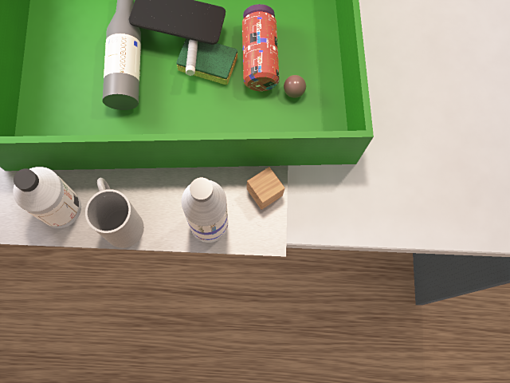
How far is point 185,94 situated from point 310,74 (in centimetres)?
23.0

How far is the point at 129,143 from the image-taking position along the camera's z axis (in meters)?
0.778

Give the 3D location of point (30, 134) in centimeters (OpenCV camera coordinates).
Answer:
(-38.8, -9.8, 89.3)

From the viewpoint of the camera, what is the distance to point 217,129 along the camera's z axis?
907 millimetres

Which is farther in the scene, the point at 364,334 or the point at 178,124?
the point at 364,334

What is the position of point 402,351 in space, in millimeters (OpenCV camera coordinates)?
(456, 493, 1594)

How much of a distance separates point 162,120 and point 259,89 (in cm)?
17.9

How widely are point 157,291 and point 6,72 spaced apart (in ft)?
3.028

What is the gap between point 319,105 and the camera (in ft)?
3.041

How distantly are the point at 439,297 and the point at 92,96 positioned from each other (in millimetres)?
1067

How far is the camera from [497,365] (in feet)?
5.219

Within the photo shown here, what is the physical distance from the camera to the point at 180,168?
88.6 centimetres

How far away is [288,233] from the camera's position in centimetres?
86.0

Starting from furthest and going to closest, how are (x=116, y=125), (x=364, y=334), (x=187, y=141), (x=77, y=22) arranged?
1. (x=364, y=334)
2. (x=77, y=22)
3. (x=116, y=125)
4. (x=187, y=141)

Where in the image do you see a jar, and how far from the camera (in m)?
(260,48), 0.886 m

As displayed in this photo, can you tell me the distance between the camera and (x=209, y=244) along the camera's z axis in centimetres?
84.9

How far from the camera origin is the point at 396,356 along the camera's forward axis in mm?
1589

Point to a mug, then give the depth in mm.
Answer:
(112, 215), 854 mm

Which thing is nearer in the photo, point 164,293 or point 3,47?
point 3,47
